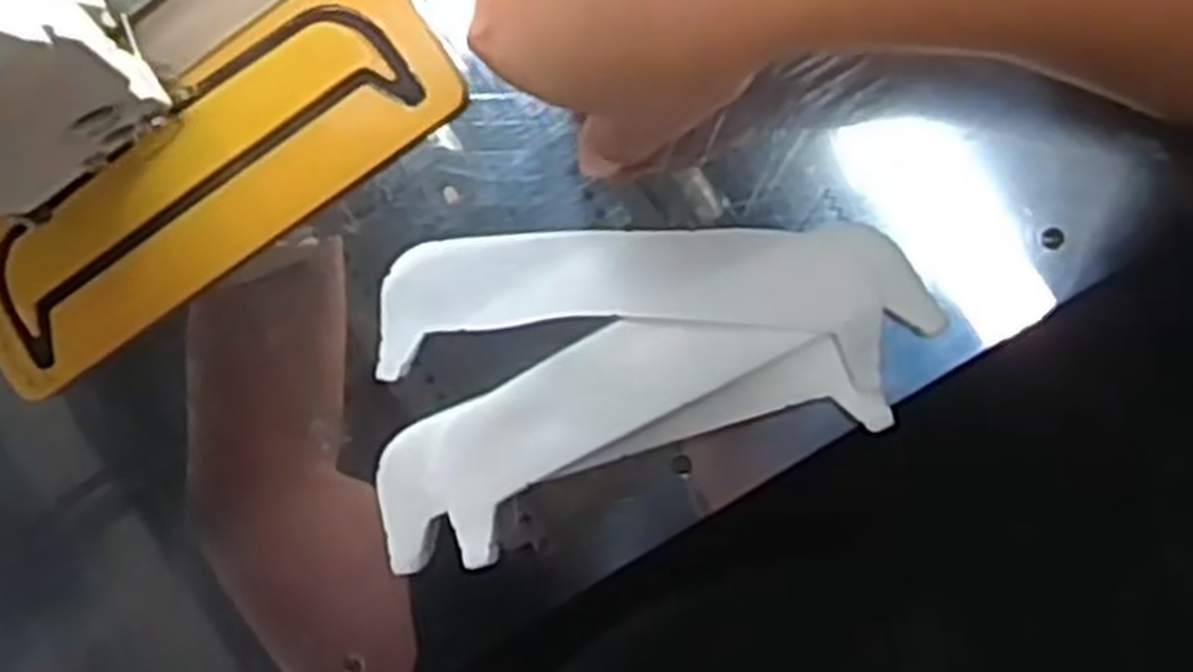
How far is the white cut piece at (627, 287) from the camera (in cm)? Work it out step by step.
Opposite edges: (380, 313), (910, 266)
True size ≈ 19.9 cm
Apparent size = √((910 − 380)² + (313 − 266)²) = 532 px
Focal length ≈ 1110 px
Distance from the camera = focal length × true size ÷ apparent size = 1110 × 19.9 ÷ 532 = 41.5 cm
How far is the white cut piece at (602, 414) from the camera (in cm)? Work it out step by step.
Opposite edges: (379, 505), (835, 346)
True size ≈ 18.1 cm
Apparent size = √((835 − 379)² + (505 − 346)²) = 483 px
Distance from the camera = focal length × true size ÷ apparent size = 1110 × 18.1 ÷ 483 = 41.6 cm
